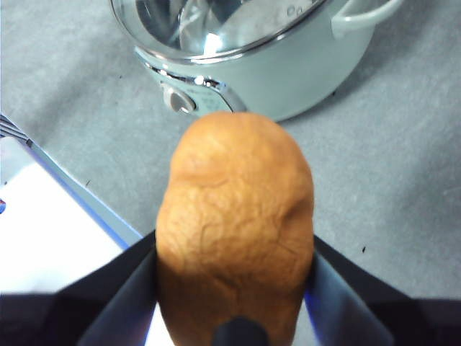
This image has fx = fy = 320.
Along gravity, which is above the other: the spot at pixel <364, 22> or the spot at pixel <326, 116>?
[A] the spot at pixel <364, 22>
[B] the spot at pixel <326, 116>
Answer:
[A] the spot at pixel <364, 22>
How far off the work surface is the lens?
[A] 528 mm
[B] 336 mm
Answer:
[B] 336 mm
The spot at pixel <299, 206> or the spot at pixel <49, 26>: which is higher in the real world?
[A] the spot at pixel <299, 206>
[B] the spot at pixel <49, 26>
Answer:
[A] the spot at pixel <299, 206>
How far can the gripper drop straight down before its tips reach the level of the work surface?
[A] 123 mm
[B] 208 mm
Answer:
[B] 208 mm
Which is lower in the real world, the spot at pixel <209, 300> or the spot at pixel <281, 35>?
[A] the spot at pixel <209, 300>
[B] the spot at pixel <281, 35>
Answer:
[B] the spot at pixel <281, 35>
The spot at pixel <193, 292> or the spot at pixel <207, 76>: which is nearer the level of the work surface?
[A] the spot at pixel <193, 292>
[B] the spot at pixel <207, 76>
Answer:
[B] the spot at pixel <207, 76>
